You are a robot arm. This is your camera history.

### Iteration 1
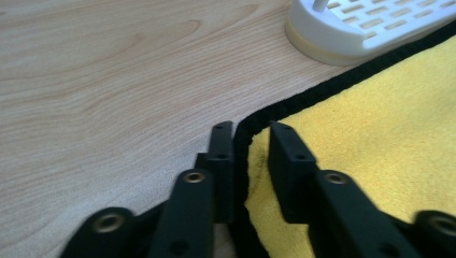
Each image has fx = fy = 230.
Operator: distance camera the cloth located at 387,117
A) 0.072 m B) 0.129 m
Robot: B)
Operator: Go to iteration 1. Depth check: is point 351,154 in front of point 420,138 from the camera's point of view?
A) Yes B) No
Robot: A)
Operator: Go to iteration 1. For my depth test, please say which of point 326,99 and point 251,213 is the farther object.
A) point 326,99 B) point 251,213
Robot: A)

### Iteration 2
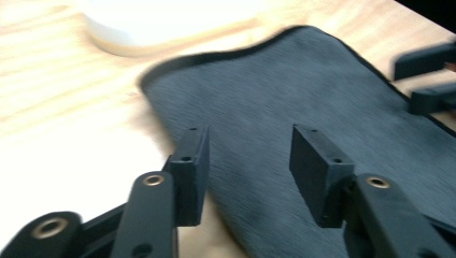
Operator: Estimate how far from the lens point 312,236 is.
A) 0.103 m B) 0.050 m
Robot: A)
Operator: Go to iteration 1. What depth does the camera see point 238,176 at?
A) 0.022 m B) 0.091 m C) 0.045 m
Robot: B)
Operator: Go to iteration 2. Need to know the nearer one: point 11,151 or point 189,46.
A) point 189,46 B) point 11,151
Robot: B)
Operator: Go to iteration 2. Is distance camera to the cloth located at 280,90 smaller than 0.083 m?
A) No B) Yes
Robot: A)
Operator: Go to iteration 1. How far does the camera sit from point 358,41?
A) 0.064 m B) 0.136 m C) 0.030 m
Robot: B)
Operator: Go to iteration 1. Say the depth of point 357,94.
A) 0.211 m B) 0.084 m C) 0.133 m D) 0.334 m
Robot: C)
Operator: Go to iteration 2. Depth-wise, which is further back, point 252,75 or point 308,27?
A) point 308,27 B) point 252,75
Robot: A)
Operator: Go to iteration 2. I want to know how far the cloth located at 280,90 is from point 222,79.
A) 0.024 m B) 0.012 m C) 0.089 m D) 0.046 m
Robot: D)
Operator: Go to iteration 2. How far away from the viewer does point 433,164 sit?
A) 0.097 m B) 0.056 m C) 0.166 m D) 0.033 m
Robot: C)
